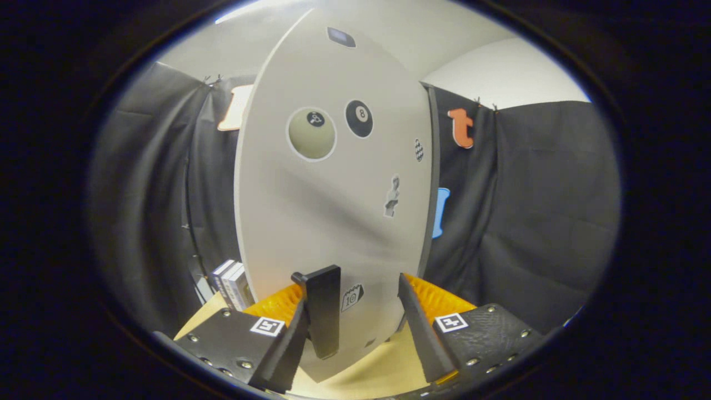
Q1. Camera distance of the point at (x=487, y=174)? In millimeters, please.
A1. 806 mm.

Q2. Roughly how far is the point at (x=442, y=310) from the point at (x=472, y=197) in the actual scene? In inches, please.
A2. 36.9 in.

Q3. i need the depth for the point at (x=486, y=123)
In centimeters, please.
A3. 76.7 cm.

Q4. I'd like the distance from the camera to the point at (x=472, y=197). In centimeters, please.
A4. 82.9 cm.

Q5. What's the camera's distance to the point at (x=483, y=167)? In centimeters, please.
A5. 80.7 cm.

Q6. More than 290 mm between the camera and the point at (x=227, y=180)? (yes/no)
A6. Yes.

